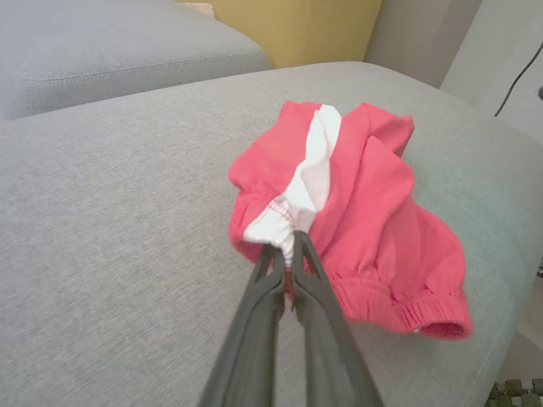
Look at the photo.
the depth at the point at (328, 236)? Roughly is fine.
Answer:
13cm
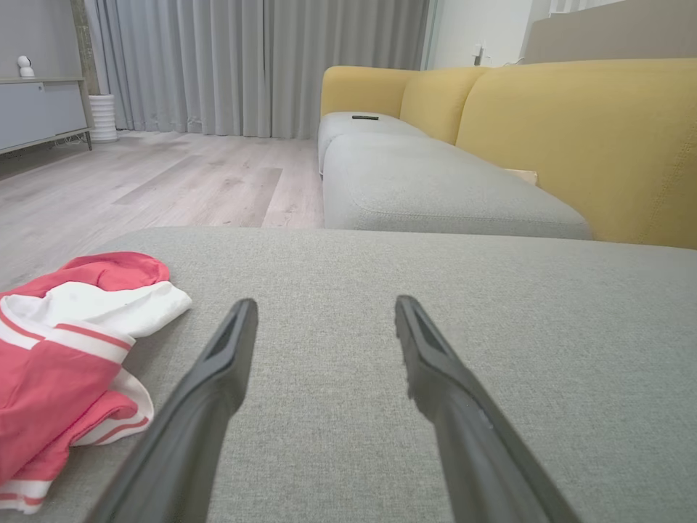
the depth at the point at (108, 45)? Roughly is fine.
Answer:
324cm
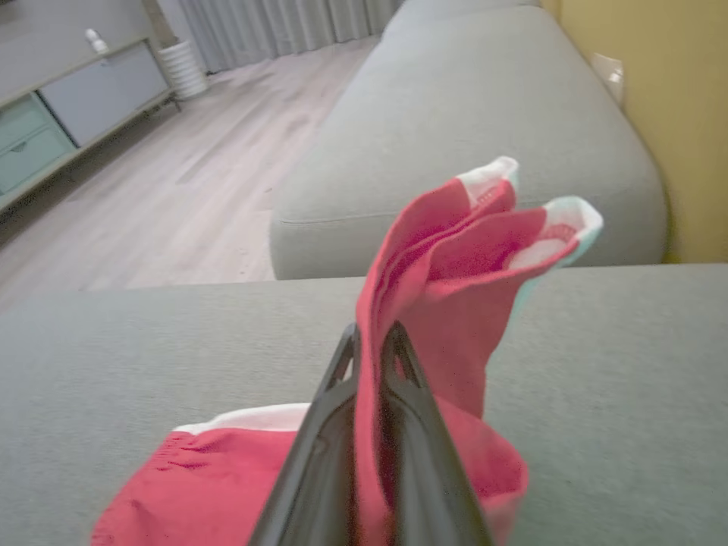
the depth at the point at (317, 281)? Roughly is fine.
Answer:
40cm
